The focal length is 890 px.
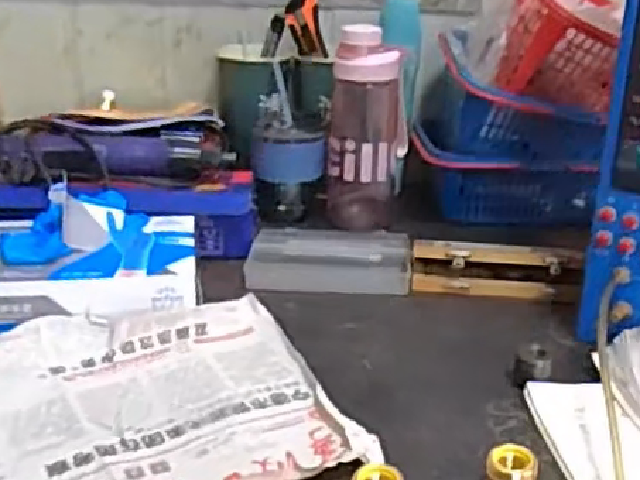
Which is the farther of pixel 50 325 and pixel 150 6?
pixel 150 6

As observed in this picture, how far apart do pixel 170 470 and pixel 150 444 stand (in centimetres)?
3.5

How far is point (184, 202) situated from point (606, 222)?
0.39 metres

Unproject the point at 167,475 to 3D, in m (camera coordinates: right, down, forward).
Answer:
(-0.097, 0.151, 0.588)

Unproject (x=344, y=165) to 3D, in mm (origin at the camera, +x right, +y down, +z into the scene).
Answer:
(25, -77, 928)

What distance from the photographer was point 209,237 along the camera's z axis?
2.804 feet

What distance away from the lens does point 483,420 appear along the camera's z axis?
646 millimetres

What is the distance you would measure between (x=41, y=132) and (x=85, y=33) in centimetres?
18.9

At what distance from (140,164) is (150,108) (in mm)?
207

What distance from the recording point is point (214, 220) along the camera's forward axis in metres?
0.85

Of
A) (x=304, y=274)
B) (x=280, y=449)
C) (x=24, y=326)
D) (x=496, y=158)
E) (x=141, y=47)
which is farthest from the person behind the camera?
(x=141, y=47)

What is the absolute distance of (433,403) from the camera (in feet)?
2.19

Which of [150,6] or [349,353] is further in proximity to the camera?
[150,6]

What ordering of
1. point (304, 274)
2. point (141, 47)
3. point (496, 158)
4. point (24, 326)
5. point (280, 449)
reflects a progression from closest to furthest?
1. point (280, 449)
2. point (24, 326)
3. point (304, 274)
4. point (496, 158)
5. point (141, 47)

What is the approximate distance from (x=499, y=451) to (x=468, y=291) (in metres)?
0.27

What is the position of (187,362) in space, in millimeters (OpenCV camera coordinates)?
(-102, 94, 706)

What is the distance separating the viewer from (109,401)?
0.67 metres

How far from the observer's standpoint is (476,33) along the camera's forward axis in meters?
0.96

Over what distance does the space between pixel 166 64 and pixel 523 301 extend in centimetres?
51.0

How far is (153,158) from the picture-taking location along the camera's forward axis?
2.905 ft

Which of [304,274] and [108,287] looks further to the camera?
[304,274]

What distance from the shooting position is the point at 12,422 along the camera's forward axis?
0.64m

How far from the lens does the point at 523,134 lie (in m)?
0.90
